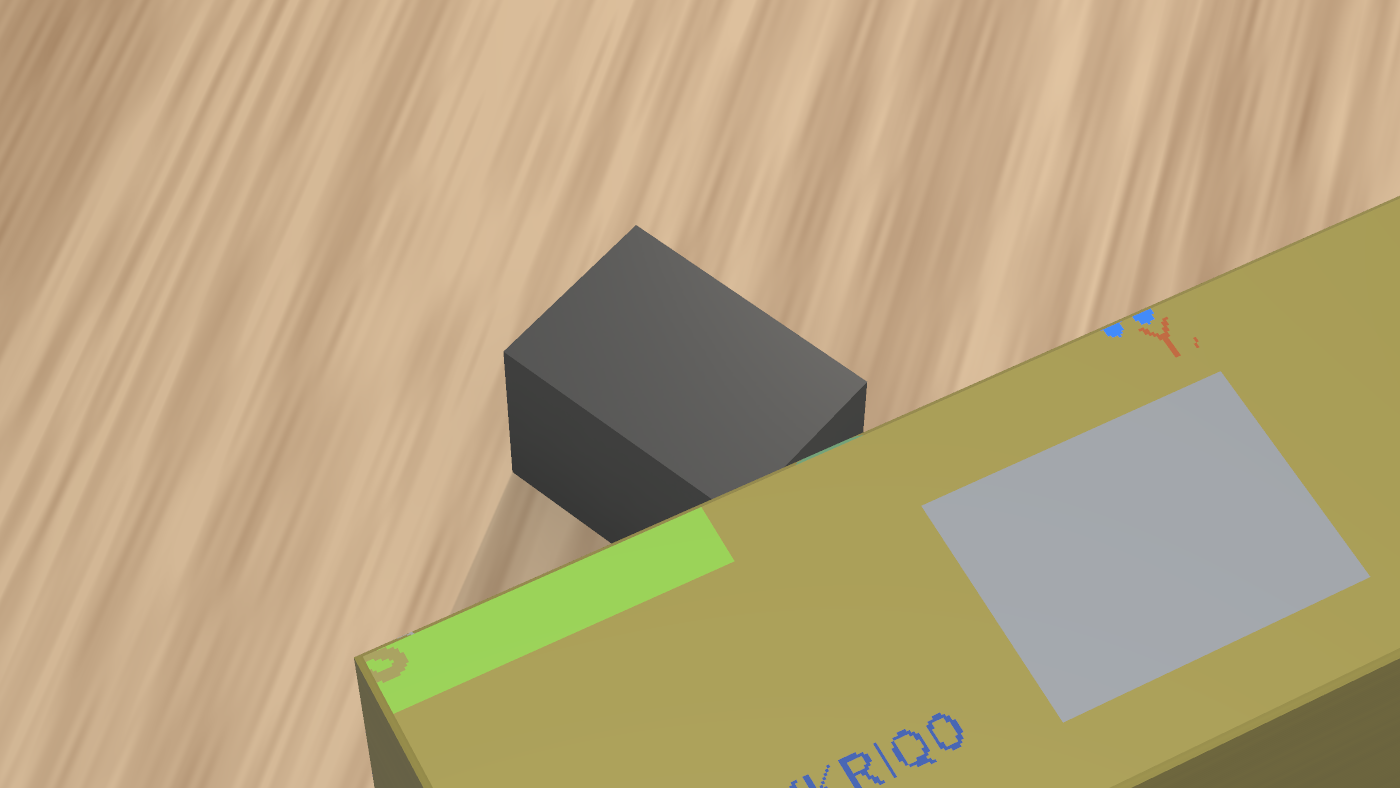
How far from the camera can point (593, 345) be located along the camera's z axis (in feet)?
2.255

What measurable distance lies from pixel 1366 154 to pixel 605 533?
19.4 centimetres

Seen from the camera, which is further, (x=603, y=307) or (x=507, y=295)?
(x=507, y=295)

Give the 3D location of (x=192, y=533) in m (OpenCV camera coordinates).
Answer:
(-0.104, 0.029, 0.715)

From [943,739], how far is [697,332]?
30.9 centimetres

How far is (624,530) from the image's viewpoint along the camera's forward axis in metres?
0.705

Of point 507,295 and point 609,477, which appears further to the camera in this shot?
point 507,295

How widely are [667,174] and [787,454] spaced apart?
0.371 ft

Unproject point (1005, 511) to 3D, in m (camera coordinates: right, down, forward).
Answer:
(0.035, 0.014, 0.402)

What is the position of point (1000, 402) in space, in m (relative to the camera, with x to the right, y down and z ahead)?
(0.035, 0.001, 0.410)

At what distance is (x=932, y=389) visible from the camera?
0.735 m

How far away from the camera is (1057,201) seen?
76.3cm

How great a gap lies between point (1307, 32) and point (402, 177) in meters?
0.207

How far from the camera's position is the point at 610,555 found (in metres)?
0.398

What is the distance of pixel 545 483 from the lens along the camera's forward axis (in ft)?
2.348

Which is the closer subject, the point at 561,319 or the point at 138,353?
the point at 561,319

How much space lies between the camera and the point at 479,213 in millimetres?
760

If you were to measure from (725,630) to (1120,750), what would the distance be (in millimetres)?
46

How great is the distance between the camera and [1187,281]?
75.1cm

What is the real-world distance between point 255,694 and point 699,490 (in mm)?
101

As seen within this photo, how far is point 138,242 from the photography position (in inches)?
29.74
